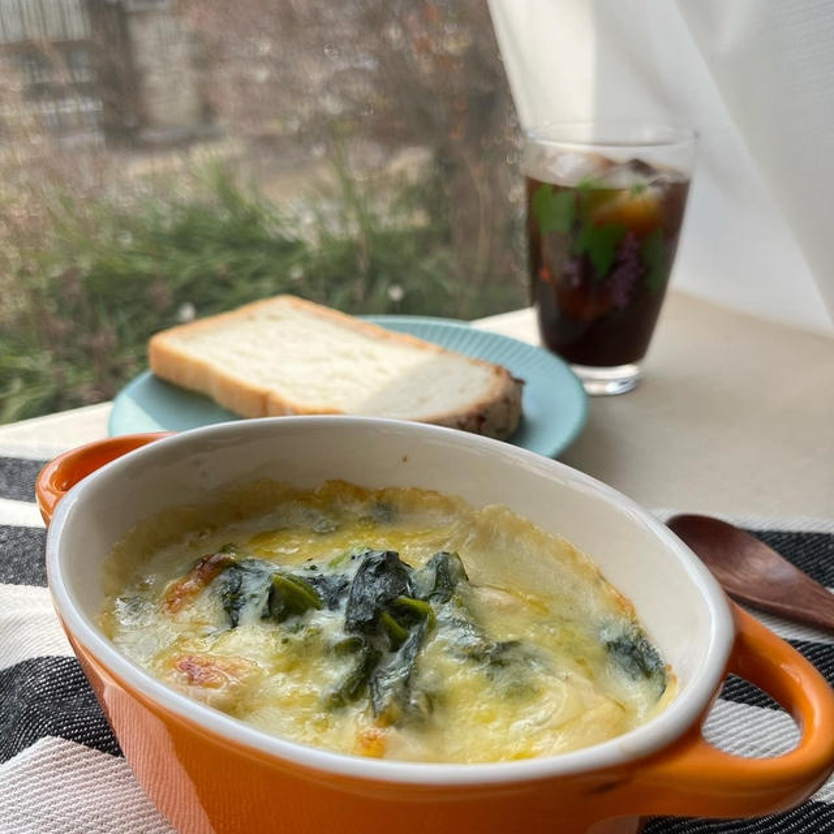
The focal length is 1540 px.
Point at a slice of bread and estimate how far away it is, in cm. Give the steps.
Location: (331, 369)
Edges: (151, 340), (519, 398)
Apparent size = √((519 − 151)² + (398 − 340)²) = 373 px
Actual size ≈ 15.8 cm
Depth = focal length × actual size / apparent size = 1540 × 15.8 / 373 = 65.2 cm
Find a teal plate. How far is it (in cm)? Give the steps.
Location: (520, 359)
Edges: (114, 402), (579, 382)
Apparent size = √((579 − 114)² + (402 − 382)²) = 465 px
Actual size ≈ 19.3 cm
Depth = focal length × actual size / apparent size = 1540 × 19.3 / 465 = 63.9 cm
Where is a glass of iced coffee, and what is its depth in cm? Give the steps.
Location: (603, 240)
Edges: (593, 394), (611, 123)
Apparent size = √((611 − 593)² + (394 − 123)²) = 272 px
Actual size ≈ 11.6 cm
Depth = focal length × actual size / apparent size = 1540 × 11.6 / 272 = 65.7 cm
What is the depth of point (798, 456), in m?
0.623
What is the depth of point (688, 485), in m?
0.598
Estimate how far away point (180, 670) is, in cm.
41.3
